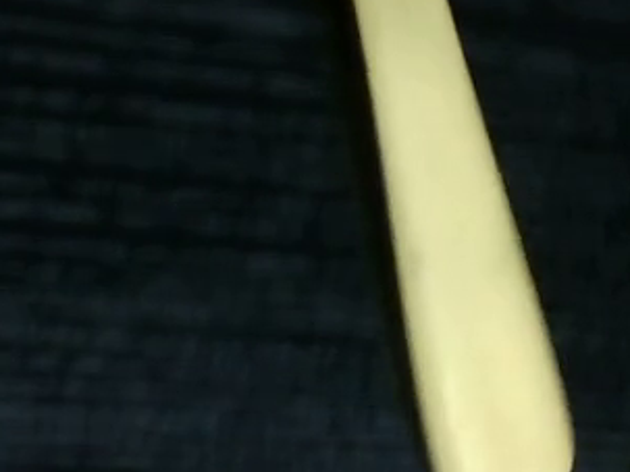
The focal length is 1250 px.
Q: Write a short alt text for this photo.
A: Pale yellow handle-like object on a dark surface
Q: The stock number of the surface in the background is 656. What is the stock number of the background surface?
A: 656
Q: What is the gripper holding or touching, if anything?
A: No gripper is in view, so nothing can be seen being held or touched by it.
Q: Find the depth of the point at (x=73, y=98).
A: roughly 0.189 m
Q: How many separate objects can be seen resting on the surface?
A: There is one object.
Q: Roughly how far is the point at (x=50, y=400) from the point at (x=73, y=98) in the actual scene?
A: roughly 0.047 m
